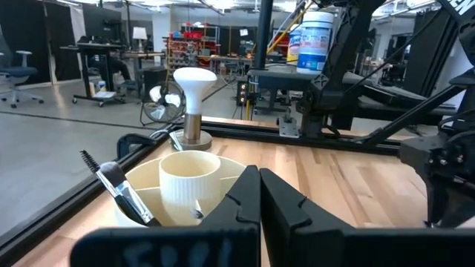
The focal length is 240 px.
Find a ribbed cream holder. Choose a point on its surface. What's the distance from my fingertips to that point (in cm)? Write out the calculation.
Where the fingertips would meet: pixel (261, 177), depth ≈ 11.0 cm
Ribbed cream holder: pixel (188, 167), depth ≈ 26.8 cm
Ahead = object depth - fingertip depth = 26.8 - 11.0 = 15.8 cm
Right of the fingertips ≈ -6.7 cm
Down from the fingertips ≈ 1.6 cm
Straight-line distance = sqrt(ahead^2 + right^2 + down^2) = sqrt(15.8^2 + (-6.7)^2 + 1.6^2) = 17.2 cm
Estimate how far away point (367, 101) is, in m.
0.906
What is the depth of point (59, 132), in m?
2.711
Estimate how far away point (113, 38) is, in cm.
360.9
